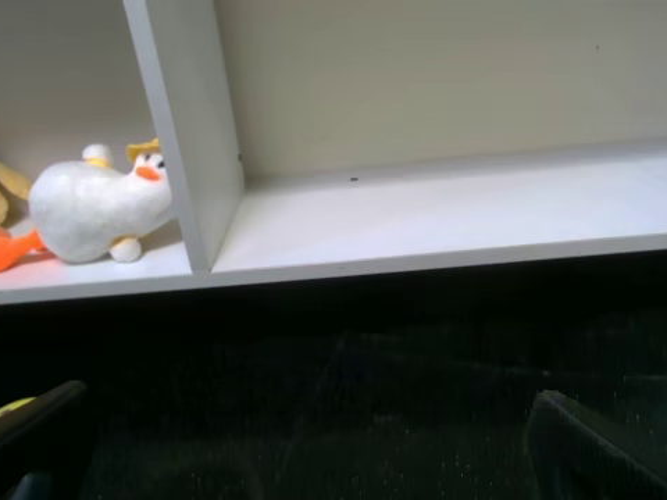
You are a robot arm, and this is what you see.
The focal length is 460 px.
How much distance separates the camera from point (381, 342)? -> 368 millimeters
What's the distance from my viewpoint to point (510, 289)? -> 416 millimeters
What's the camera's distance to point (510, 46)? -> 419 millimeters
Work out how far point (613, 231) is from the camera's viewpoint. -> 310 millimeters
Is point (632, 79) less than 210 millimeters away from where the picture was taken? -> No
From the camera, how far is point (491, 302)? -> 404 millimeters
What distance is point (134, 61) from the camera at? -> 401 millimeters
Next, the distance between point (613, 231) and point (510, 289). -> 120 millimeters
